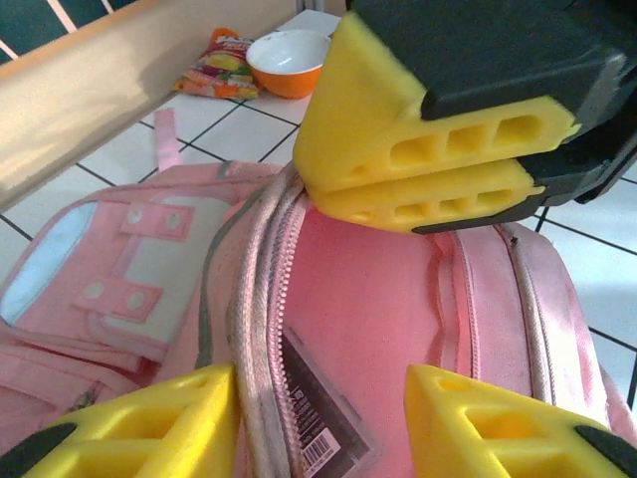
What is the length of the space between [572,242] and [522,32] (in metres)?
0.358

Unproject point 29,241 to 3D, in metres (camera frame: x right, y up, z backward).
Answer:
(-0.301, 0.000, -0.408)

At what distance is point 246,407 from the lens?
0.081m

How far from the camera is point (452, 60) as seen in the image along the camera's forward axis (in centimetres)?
7.6

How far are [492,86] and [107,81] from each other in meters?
0.567

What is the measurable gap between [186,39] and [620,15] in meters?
0.624

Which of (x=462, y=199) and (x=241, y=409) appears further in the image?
(x=462, y=199)

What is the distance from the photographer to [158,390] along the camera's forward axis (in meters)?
0.075

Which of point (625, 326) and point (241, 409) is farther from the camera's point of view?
point (625, 326)

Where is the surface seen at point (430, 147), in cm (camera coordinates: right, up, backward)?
(2.6, 2.1, -8.8)

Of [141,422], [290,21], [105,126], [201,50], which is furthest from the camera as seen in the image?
[290,21]

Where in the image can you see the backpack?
(383, 298)

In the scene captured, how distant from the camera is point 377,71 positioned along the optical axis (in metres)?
0.081

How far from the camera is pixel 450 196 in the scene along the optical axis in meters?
0.109

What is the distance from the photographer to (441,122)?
7.9 cm

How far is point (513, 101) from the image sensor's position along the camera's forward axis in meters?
0.076

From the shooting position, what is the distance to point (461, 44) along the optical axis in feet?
0.253

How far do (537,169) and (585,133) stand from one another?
0.019m
